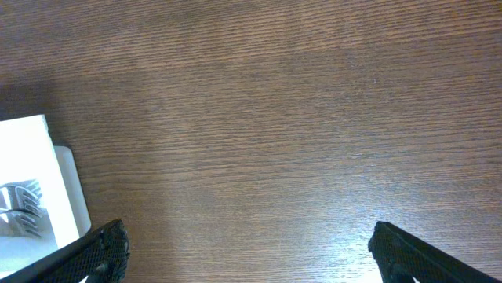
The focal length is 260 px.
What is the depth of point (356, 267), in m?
0.23
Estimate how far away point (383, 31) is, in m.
0.20
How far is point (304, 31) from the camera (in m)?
0.20
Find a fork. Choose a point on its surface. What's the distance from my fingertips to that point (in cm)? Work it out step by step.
Where the fingertips would meet: at (248, 234), depth ≈ 9.5 cm
Fork: at (18, 197), depth ≈ 23.0 cm
Ahead = object depth - fingertip depth = 23.0 - 9.5 = 13.5 cm
Right of the fingertips ≈ -21.0 cm
Down from the fingertips ≈ 1.7 cm
Distance = √(ahead² + right² + down²) = √(13.5² + (-21.0)² + 1.7²) = 25.0 cm
